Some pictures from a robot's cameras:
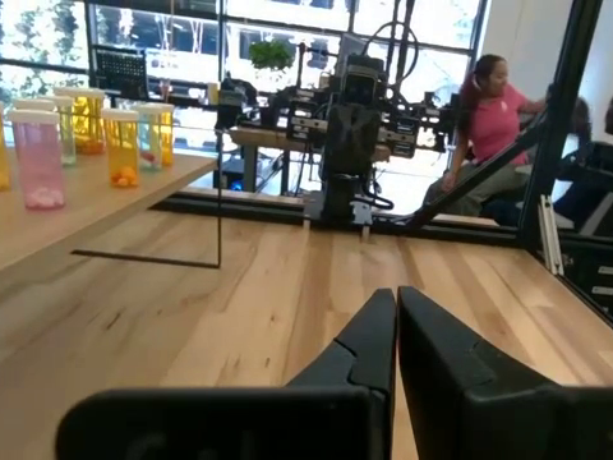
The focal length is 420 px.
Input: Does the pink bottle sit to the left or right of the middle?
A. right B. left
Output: B. left
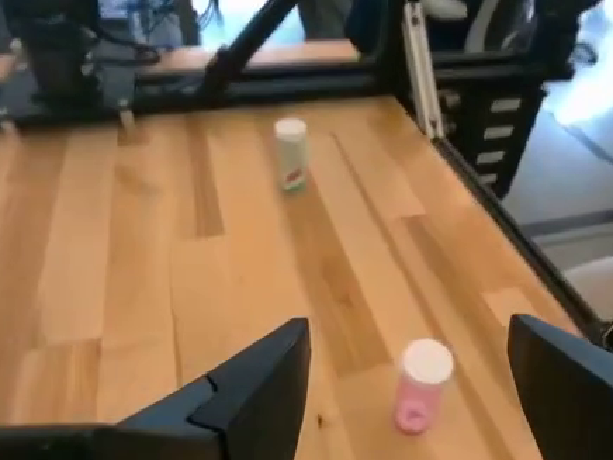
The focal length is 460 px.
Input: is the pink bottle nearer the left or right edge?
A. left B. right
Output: B. right
